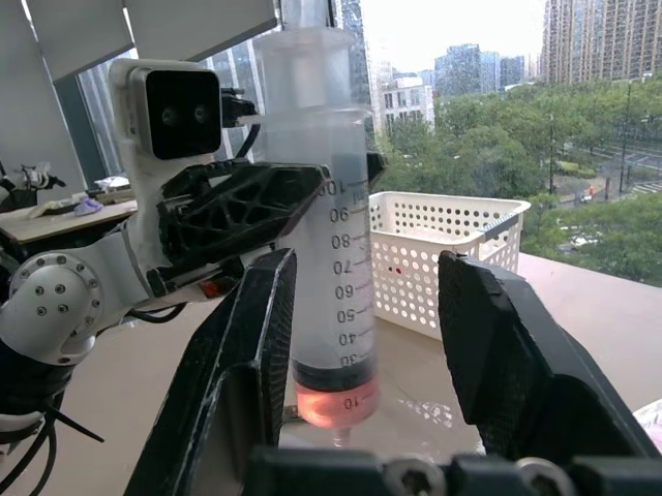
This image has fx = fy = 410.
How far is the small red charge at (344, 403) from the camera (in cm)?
20.0
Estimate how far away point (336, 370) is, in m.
0.184
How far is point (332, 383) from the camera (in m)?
0.185
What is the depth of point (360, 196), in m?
0.171
